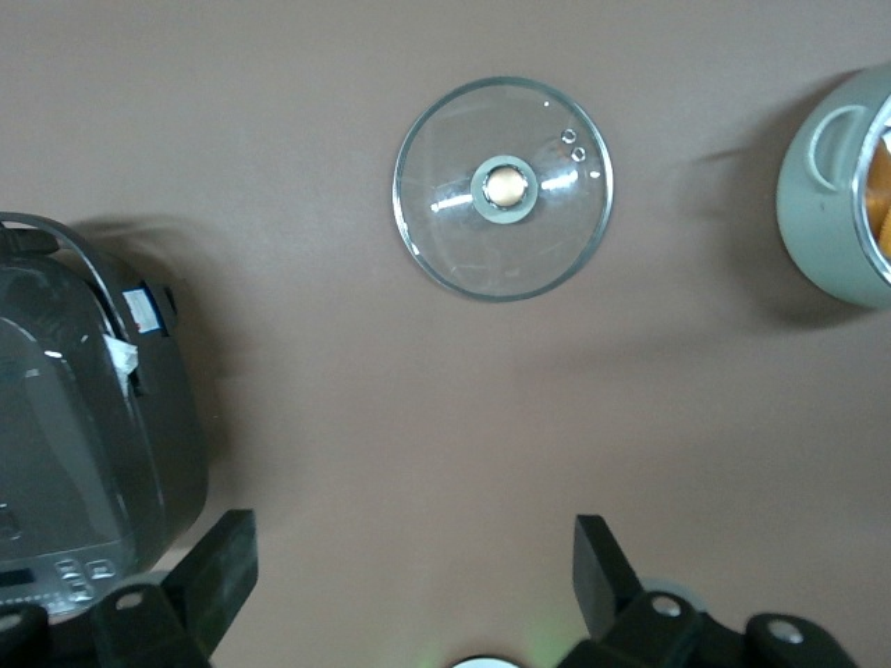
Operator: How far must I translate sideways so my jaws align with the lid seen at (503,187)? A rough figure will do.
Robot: 6 cm to the right
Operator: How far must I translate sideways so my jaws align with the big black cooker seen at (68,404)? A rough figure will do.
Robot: 32 cm to the left
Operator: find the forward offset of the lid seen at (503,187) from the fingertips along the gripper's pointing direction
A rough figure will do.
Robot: 40 cm
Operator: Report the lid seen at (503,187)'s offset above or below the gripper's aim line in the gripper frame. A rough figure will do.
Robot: 18 cm up
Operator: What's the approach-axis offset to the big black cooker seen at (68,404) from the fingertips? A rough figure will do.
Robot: 30 cm
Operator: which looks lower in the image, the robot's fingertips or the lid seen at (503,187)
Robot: the robot's fingertips
